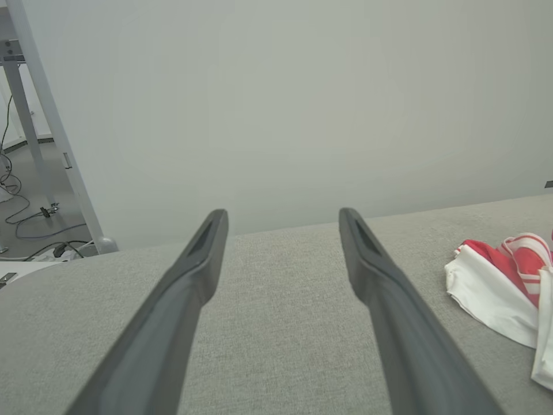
Give me the depth of the point at x=141, y=131.
A: 21.6 inches
B: 41.7 inches
Answer: A: 21.6 inches
Now determine: the point at x=550, y=17 or the point at x=105, y=280, which is farther from the camera?
A: the point at x=550, y=17
B: the point at x=105, y=280
Answer: A: the point at x=550, y=17
What's the camera depth reading for the garment near x=542, y=294?
A: 6.6 inches
B: 9.5 inches
Answer: B: 9.5 inches
